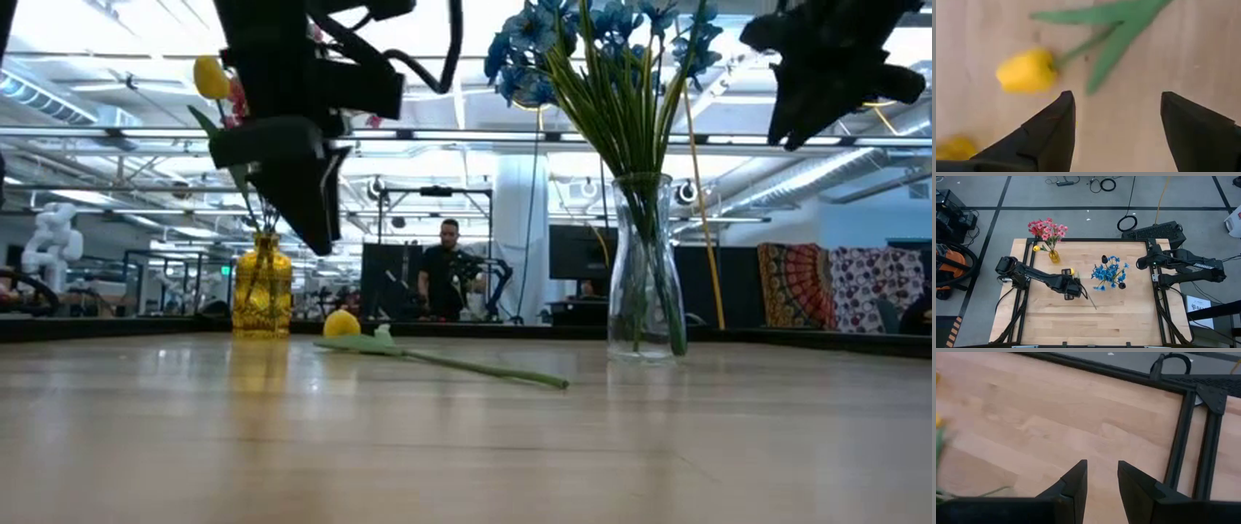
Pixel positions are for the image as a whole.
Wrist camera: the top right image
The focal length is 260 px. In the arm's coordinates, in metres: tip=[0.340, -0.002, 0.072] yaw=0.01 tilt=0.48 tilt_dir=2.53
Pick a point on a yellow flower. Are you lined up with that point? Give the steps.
Yellow flower: pixel (1026, 70)
Spot straight below the gripper: (1153, 81)
Gap right in the image ≈ -0.098 m
Gap up in the image ≈ 0.006 m
Image right, in the arm's axes = (cos(yaw), sin(yaw)) = (cos(0.01), sin(0.01)) = (1.000, 0.010)
Image up, in the arm's axes = (-sin(yaw), cos(yaw)) = (-0.010, 1.000)
Move = gap right × image right + gap up × image up = -0.098 × (1.000, 0.010) + 0.006 × (-0.010, 1.000) = (-0.098, 0.005) m
Goal = tip + move = (0.340, -0.002) + (-0.098, 0.005) = (0.242, 0.003) m
Length of the move = √((-0.098)² + 0.005²) = 0.098 m
Lined up (within 0.02 m)? 0.098 ≥ 0.02, so no
